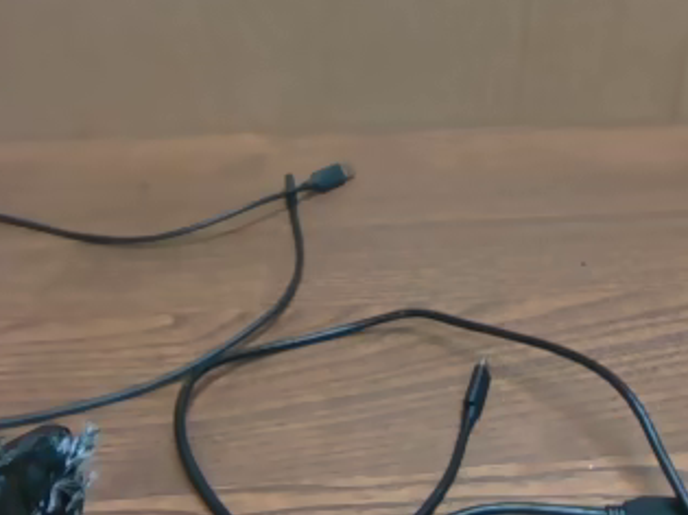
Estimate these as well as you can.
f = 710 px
Query: I want to know how far the spot at (488, 450) is from the camera. Measure in cm.
Result: 31.1 centimetres
Query: The spot at (623, 245): more than 80 centimetres from the lens or not?
Result: no
Query: The spot at (75, 402) is it farther from camera than the spot at (226, 267)?
Result: no
Query: The spot at (7, 193) and the spot at (180, 474): distance? Measure in cm.
Result: 31.4 centimetres
